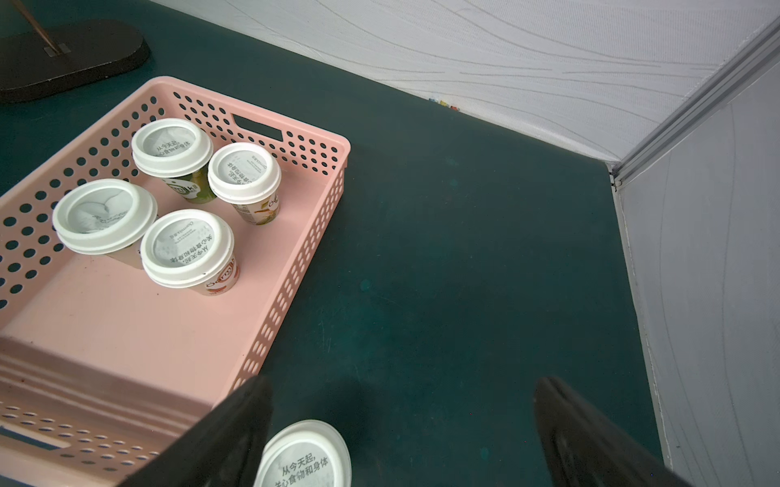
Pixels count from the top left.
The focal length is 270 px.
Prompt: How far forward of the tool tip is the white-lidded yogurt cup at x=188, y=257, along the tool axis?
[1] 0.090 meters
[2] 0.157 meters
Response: 2

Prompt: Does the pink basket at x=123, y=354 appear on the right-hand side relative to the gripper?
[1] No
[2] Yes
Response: 1

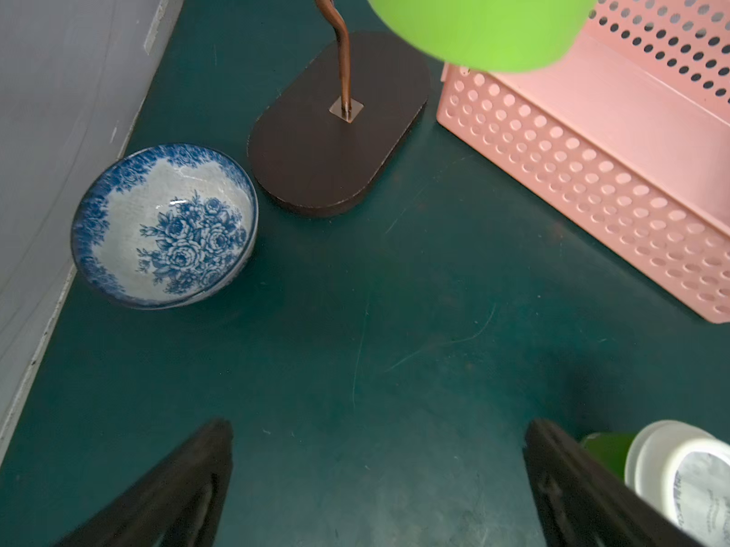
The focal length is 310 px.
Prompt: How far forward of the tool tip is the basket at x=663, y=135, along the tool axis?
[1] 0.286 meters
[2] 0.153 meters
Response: 1

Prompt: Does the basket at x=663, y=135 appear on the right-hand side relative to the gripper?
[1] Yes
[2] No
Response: 1

